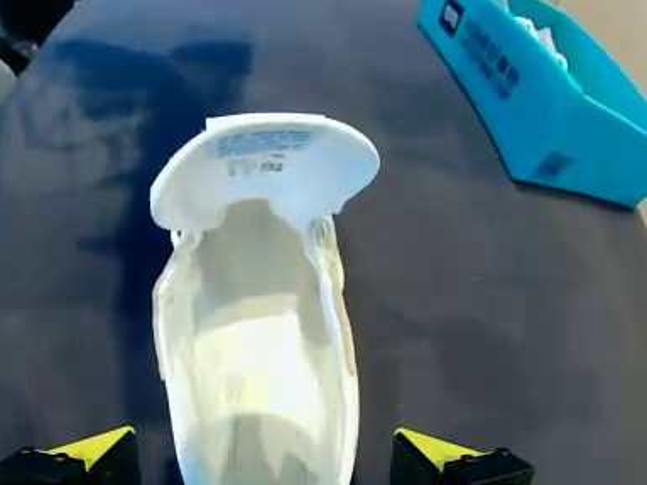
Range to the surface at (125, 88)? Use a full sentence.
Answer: Measured from the camera, the surface at (125, 88) is 0.349 meters away.
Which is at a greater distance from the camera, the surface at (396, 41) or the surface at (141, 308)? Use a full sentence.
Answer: Of the surface at (396, 41) and the surface at (141, 308), the camera is farther from the surface at (396, 41).
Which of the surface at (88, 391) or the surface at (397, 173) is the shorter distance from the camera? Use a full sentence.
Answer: Between the surface at (88, 391) and the surface at (397, 173), the one closer to the camera is the surface at (88, 391).
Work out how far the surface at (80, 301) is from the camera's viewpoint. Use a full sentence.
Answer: The distance between the lens and the surface at (80, 301) is 0.225 meters.
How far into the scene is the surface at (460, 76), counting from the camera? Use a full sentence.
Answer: In camera coordinates, the surface at (460, 76) has a depth of 0.434 meters.
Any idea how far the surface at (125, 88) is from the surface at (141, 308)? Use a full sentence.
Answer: A straight line from the surface at (125, 88) to the surface at (141, 308) would be 0.281 meters long.
